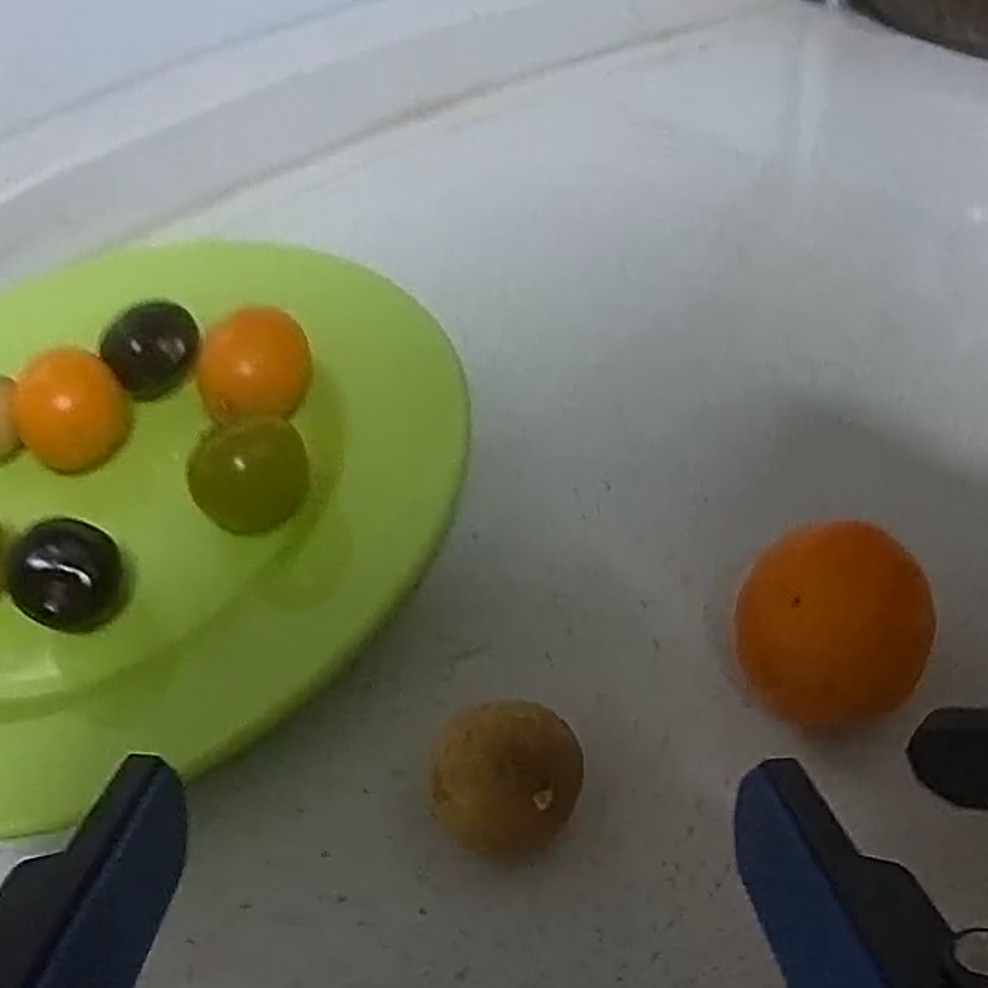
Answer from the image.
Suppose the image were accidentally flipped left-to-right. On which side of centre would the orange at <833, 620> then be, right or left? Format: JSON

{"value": "left"}

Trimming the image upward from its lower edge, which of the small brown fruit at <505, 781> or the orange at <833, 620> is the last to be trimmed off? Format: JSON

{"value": "the orange"}

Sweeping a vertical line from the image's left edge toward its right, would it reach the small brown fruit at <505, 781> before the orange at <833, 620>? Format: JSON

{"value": "yes"}

